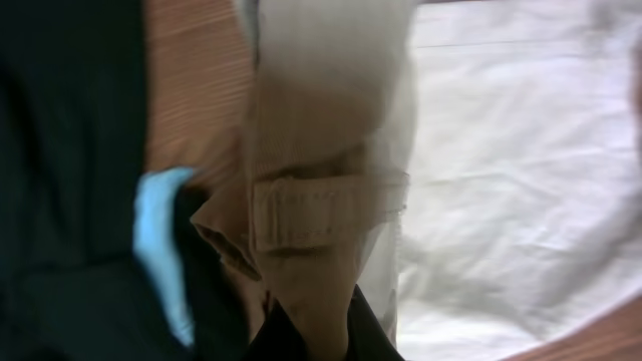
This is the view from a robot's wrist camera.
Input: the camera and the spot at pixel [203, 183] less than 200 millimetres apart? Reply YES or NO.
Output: NO
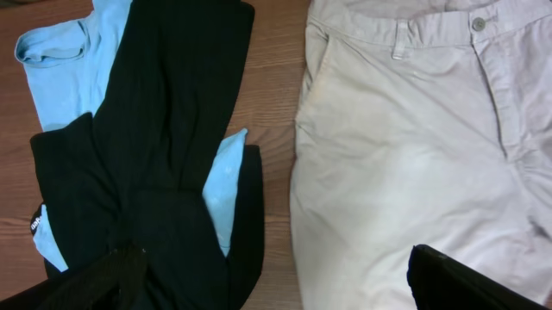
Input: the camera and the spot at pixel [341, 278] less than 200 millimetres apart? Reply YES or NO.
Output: NO
